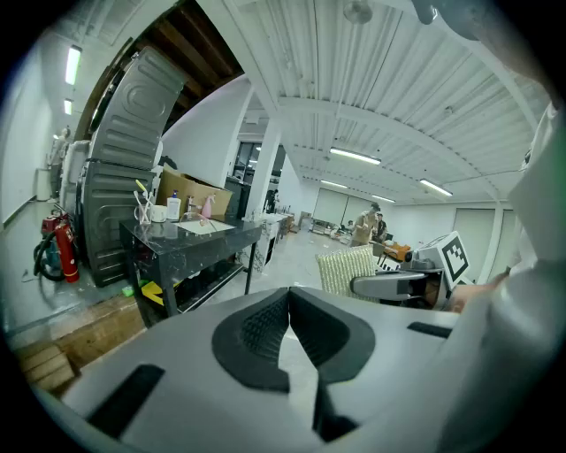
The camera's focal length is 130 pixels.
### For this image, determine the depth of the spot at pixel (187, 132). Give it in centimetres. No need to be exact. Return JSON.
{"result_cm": 157}

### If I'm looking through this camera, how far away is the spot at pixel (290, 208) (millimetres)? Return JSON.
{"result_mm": 5267}

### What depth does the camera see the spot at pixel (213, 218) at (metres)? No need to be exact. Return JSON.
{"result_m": 1.13}

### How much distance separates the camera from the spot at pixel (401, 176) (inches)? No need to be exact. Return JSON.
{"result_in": 127}

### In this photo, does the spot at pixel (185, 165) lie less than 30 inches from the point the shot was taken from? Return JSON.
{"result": false}

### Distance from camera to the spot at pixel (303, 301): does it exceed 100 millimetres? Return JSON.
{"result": false}

